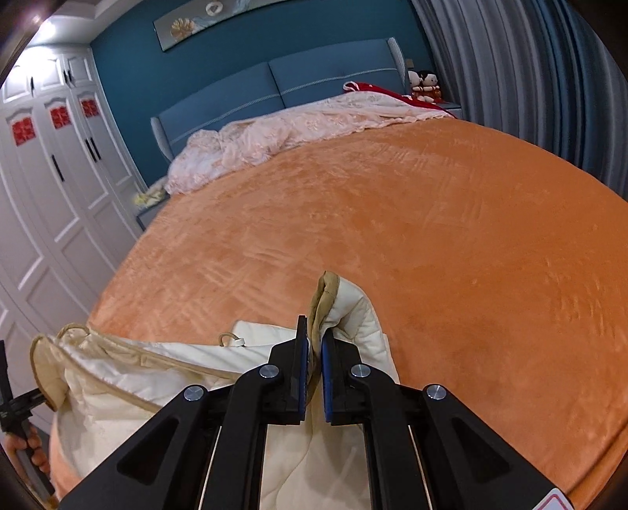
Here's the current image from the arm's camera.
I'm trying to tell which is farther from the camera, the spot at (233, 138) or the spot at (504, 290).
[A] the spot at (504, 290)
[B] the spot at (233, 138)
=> [B] the spot at (233, 138)
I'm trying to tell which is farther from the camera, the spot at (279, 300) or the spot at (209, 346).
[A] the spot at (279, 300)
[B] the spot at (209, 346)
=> [A] the spot at (279, 300)
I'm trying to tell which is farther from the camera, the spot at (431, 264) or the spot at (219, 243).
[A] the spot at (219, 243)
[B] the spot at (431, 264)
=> [A] the spot at (219, 243)
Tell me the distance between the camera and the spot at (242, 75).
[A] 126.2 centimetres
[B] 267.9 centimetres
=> [A] 126.2 centimetres
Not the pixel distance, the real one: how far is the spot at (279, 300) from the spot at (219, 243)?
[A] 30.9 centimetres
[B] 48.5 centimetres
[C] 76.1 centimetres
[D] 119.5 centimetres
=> [A] 30.9 centimetres
